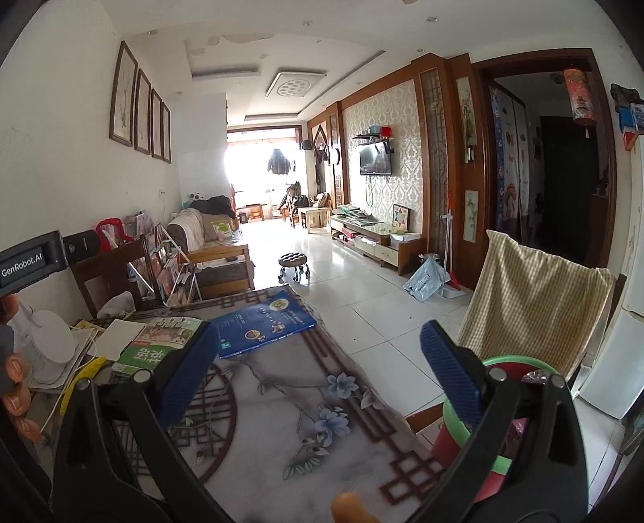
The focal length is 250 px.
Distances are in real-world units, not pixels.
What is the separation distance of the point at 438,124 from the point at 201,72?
2.643 meters

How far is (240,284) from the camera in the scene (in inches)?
85.41

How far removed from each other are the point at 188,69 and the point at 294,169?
3645 millimetres

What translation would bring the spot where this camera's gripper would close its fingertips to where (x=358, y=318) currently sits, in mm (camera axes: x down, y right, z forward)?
(494, 300, 1783)

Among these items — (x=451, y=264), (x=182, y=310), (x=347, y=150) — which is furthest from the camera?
(x=347, y=150)

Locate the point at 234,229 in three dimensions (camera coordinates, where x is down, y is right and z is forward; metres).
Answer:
(-0.331, -1.253, 3.452)

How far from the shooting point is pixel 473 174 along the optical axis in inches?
73.19

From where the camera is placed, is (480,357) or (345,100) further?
(345,100)

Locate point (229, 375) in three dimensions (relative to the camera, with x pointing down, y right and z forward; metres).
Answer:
(0.252, -0.185, 0.436)

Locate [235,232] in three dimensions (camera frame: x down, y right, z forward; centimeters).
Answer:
(-28.9, -123.0, 344.2)

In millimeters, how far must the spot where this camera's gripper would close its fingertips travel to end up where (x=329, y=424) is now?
307

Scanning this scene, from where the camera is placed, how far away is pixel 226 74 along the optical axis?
2170 millimetres

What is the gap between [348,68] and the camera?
8.176 feet

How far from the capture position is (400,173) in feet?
9.288

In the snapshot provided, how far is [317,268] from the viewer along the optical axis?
3031 millimetres

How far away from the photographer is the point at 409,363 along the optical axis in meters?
1.351

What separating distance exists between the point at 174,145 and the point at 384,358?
3540 millimetres

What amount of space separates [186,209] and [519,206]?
406.5 centimetres

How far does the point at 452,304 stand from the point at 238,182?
468.8 cm

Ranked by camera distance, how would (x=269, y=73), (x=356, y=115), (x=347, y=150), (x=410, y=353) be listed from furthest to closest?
(x=347, y=150)
(x=356, y=115)
(x=269, y=73)
(x=410, y=353)

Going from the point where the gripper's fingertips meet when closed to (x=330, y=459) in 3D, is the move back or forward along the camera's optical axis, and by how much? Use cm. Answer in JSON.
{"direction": "forward", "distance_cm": 13.1}

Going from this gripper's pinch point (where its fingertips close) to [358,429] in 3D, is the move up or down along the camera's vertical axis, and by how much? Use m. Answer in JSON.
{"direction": "down", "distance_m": 0.238}

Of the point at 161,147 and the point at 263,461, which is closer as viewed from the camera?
the point at 263,461

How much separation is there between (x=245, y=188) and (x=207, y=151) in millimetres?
1990

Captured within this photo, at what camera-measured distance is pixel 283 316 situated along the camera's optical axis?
63.2 cm

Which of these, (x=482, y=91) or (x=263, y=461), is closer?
(x=263, y=461)

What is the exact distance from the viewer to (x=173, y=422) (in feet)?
0.200
